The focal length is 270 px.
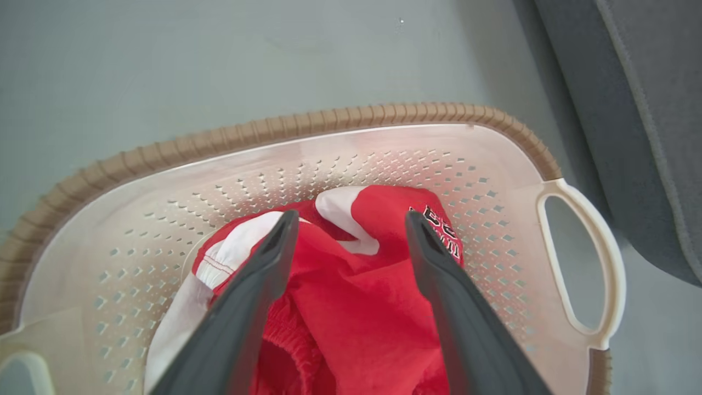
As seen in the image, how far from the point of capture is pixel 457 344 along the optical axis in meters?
0.06

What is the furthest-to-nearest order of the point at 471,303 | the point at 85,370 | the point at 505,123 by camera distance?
1. the point at 505,123
2. the point at 85,370
3. the point at 471,303

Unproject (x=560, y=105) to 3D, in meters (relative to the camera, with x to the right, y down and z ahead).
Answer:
(0.344, -0.172, 0.428)

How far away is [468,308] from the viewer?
0.07m

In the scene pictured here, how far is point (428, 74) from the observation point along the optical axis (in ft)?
1.19

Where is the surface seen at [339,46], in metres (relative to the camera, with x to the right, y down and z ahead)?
(-0.017, -0.202, 0.325)

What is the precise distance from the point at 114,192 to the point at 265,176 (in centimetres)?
7.9

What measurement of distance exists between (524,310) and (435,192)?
0.12 metres

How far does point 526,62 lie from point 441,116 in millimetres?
382

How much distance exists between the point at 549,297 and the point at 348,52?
332 mm

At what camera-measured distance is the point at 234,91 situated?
0.28 meters

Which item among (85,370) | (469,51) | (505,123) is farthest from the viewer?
(469,51)

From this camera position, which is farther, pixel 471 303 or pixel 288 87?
pixel 288 87

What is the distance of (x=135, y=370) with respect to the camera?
0.526 ft

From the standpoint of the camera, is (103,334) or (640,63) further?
(640,63)

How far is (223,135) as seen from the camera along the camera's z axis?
0.12 m

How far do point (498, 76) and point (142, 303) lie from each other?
508mm

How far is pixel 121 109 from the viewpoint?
0.25 m

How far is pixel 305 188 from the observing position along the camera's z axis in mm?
212

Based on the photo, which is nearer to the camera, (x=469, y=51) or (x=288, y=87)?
(x=288, y=87)

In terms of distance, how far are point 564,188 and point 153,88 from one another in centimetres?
36.9

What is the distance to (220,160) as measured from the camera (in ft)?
0.46

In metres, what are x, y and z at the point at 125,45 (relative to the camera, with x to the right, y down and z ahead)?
(-0.231, -0.166, 0.253)
